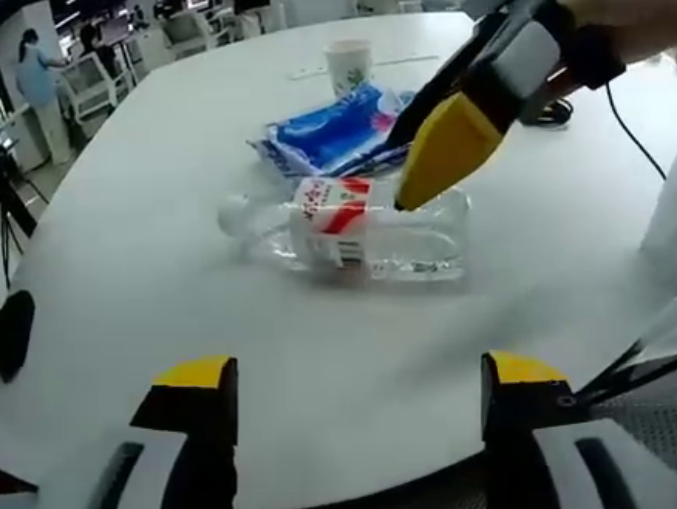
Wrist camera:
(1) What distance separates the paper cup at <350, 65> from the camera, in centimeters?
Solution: 35.0
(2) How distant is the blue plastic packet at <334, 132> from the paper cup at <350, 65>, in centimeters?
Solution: 12.4
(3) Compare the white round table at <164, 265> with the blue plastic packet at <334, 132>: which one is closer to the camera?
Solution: white round table
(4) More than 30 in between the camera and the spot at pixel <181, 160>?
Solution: no
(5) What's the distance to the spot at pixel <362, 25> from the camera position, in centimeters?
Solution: 81.3
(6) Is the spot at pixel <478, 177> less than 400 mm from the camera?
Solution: yes
